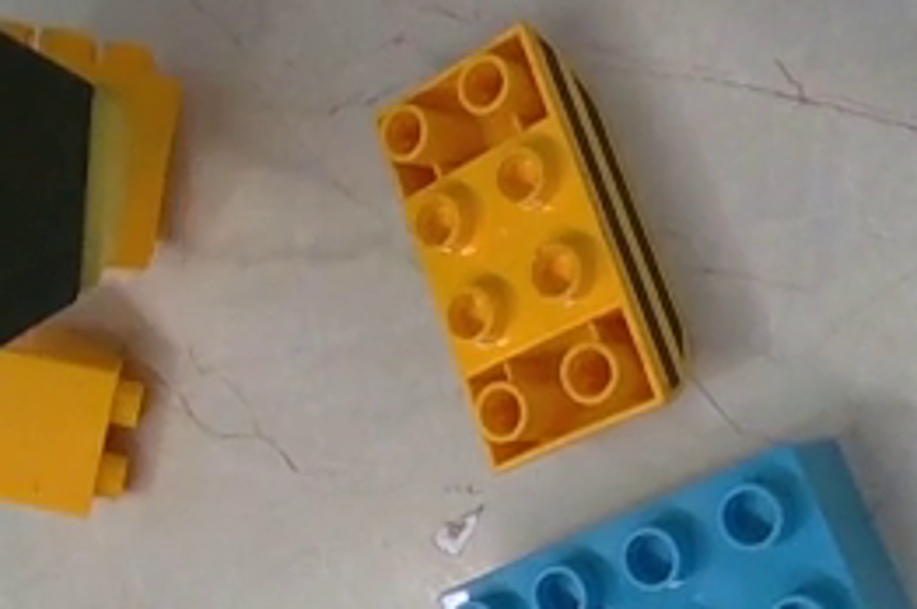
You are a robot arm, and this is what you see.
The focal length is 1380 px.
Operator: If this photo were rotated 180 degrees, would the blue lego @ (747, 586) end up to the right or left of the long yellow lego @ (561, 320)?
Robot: left
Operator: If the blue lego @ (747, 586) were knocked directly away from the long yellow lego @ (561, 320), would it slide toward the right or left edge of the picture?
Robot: right
